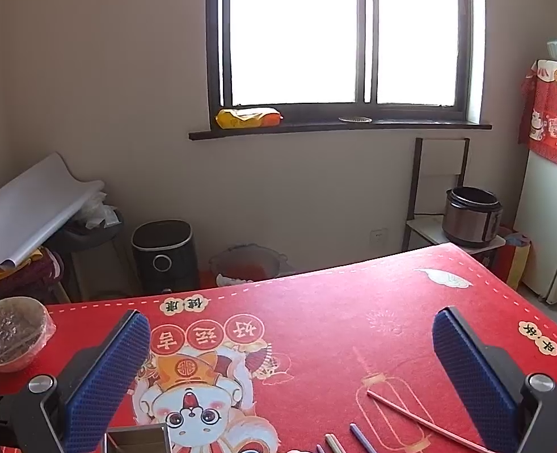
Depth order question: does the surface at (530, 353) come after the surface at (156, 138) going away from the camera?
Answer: No.
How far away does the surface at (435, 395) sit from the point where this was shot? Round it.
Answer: 18 in.
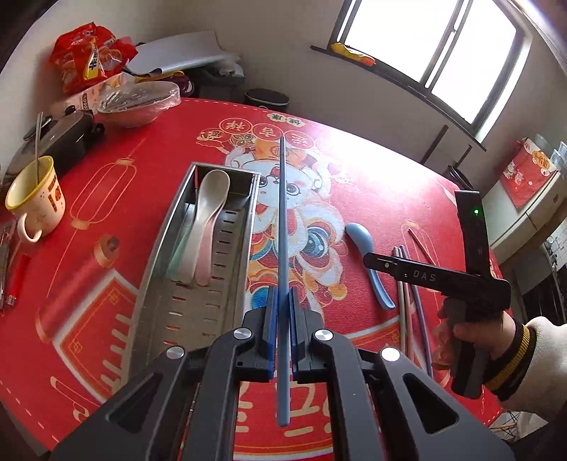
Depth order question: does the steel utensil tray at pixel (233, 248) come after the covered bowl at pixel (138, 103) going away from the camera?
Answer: No.
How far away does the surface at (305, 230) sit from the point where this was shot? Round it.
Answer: 12 in.
